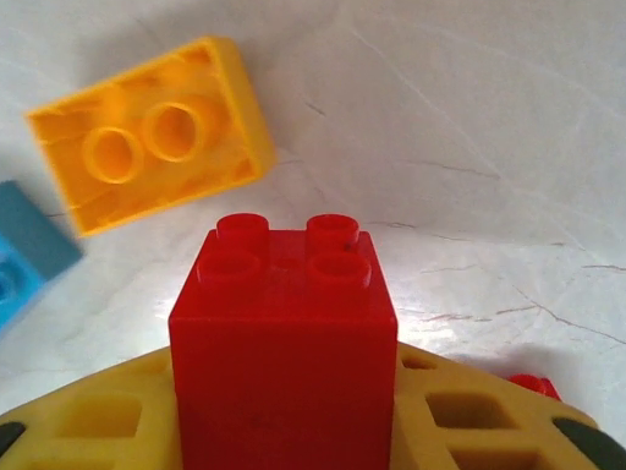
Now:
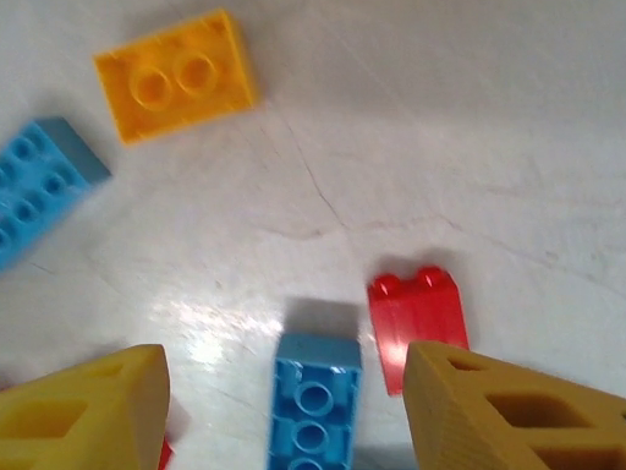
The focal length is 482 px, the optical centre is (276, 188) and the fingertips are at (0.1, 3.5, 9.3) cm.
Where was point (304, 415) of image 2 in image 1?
out of view
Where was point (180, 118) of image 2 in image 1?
[156, 196]
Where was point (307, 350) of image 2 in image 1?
out of view
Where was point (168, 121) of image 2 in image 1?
[139, 202]
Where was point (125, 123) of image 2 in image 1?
[80, 203]
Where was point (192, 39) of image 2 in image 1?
[165, 82]
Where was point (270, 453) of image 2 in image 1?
out of view
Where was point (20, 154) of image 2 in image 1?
out of view
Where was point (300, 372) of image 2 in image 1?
out of view
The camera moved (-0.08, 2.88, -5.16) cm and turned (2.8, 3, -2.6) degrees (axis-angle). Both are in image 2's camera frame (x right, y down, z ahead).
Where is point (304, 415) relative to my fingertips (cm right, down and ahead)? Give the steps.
Match in image 1: out of view, so can't triangulate
Estimated depth ≈ 17.7 cm
Right of the camera = (x - centre x) * depth / focal length = (304 - 276) * 17.7 / 482 = 1.0 cm
Down from the camera = (y - centre y) * depth / focal length = (415 - 188) * 17.7 / 482 = 8.3 cm
Offset = (right, down, depth) - fingertips = (1.0, 8.3, 17.7) - (0.1, 3.5, 9.3) = (0.9, 4.8, 8.4) cm
Between the fingers? no
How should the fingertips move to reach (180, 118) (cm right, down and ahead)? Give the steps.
Match in image 1: (156, 196)
Lens distortion: small
With the camera's turn undone = (156, 196) rotated by (-2.8, -3, 2.6) degrees = (128, 214)
Disparity in y = 214 - 118 = 96 px
Pixels from centre = 214 - 188 = 26 px
Depth = (focal length * move down - pixels from centre * move ahead) / disparity = (482 * 2.88 - 26 * (-5.16)) / 96 = (1388.16 - (-134.16)) / 96 = 1522.32 / 96 = 15.9 cm
Right of the camera = (x - centre x) * depth / focal length = (180 - 276) * 15.9 / 482 = -3.2 cm
Down from the camera = (y - centre y) * depth / focal length = (118 - 188) * 15.9 / 482 = -2.3 cm
Offset = (right, down, depth) - fingertips = (-3.2, -2.3, 15.9) - (0.1, 3.5, 9.3) = (-3.3, -5.8, 6.6) cm
Between the fingers? no
